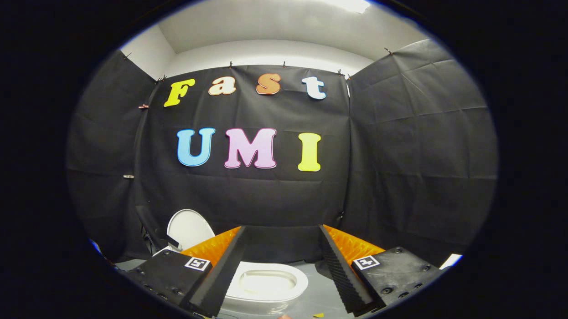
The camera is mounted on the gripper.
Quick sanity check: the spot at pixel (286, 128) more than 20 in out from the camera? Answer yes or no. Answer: yes
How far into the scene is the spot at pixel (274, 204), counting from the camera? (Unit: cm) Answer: About 101.3 cm from the camera.
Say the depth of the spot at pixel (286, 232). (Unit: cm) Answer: It's roughly 101.0 cm from the lens.
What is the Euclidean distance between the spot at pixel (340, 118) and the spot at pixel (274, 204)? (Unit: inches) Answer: Just about 36.7 in.
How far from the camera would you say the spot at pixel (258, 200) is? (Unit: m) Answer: Roughly 1.005 m from the viewpoint.
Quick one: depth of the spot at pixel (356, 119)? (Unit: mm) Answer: 1042 mm from the camera.
